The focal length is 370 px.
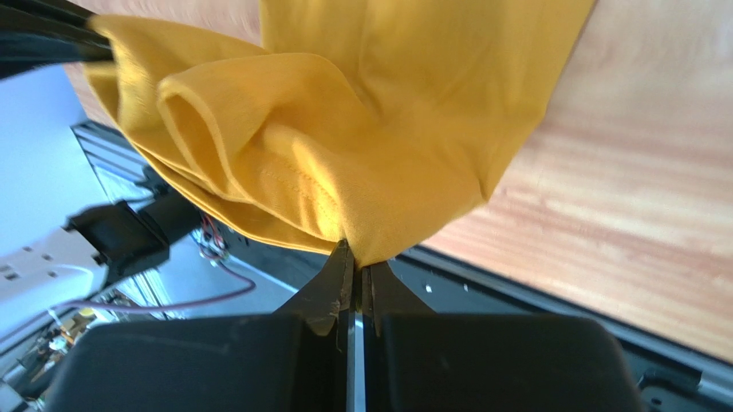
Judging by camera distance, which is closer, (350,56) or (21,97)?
(350,56)

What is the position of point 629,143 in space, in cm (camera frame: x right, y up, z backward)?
(14.2, 3.3, -19.4)

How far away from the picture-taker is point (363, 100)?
0.252 metres

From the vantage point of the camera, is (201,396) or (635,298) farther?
(635,298)

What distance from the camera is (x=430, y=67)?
0.741 feet

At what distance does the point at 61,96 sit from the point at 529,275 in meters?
0.734

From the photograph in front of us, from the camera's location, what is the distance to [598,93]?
0.623ft

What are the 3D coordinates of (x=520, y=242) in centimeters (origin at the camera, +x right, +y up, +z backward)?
(11.4, -2.7, -26.3)

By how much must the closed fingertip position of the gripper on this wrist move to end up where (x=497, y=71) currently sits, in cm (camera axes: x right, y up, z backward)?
(7.7, 9.2, -5.6)

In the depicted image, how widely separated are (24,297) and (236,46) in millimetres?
314

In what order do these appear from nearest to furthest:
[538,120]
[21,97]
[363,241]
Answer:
[363,241], [538,120], [21,97]

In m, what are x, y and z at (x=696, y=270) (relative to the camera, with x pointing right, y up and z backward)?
(0.191, -0.037, -0.209)

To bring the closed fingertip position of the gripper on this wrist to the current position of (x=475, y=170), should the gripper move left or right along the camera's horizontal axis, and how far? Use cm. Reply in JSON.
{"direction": "right", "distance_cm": 7.0}

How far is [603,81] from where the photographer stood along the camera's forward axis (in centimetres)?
18.6

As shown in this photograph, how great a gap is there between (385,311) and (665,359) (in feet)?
0.906

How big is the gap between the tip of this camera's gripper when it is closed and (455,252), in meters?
0.171

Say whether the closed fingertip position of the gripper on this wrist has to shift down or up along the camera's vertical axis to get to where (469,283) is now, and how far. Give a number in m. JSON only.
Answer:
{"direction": "down", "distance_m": 0.049}

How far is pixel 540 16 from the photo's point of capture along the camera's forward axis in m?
0.184

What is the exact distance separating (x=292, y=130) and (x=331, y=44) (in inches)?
5.65

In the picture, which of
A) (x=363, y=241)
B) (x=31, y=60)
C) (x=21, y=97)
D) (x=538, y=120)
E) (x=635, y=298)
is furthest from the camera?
(x=21, y=97)

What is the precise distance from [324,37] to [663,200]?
228 mm

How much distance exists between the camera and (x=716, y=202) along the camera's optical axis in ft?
0.614

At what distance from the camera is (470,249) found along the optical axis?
291 millimetres

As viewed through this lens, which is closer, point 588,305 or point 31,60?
point 31,60

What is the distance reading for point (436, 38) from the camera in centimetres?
21.6

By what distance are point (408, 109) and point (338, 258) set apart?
146mm

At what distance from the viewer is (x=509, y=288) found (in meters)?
0.290
